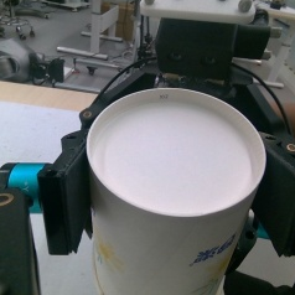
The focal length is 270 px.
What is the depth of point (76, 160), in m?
0.08
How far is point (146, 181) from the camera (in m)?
0.08
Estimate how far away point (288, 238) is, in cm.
7.8
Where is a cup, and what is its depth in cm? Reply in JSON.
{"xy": [172, 177], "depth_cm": 8.2}
